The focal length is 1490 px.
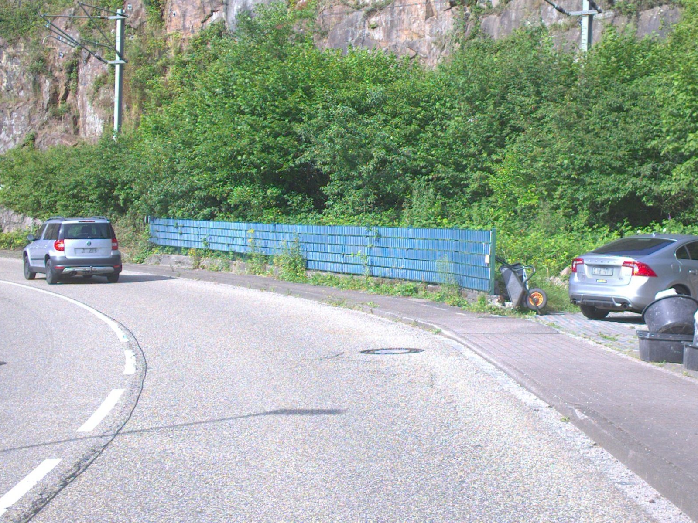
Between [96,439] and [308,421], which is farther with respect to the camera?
[308,421]

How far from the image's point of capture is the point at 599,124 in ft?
114

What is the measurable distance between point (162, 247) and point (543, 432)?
114 ft

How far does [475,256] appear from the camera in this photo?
26344mm

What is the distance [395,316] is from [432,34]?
31.8 meters

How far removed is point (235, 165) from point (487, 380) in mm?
27489

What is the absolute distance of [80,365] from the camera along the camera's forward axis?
56.8 ft

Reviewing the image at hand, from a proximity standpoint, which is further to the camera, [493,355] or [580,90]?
[580,90]

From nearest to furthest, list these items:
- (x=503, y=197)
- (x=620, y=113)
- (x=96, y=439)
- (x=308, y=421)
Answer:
(x=96, y=439) → (x=308, y=421) → (x=620, y=113) → (x=503, y=197)

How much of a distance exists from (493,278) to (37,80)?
154ft

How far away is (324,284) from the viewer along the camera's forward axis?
32795mm

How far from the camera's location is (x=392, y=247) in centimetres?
3043

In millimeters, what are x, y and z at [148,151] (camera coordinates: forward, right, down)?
(48048, -6425, -3506)

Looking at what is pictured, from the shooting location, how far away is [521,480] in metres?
9.27

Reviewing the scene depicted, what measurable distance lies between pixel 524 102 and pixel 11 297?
45.0ft

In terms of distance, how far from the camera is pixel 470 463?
32.6 ft

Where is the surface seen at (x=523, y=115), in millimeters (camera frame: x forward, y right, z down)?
(37314, 4361, -3627)

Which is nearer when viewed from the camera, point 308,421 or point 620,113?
point 308,421

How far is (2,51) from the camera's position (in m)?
70.0

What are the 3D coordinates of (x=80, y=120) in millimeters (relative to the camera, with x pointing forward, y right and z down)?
(67358, -12107, -6329)

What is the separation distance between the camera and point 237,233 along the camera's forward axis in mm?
41004

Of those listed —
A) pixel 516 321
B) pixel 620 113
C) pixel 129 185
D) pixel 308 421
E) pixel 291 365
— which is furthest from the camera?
pixel 129 185

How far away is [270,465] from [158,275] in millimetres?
29854
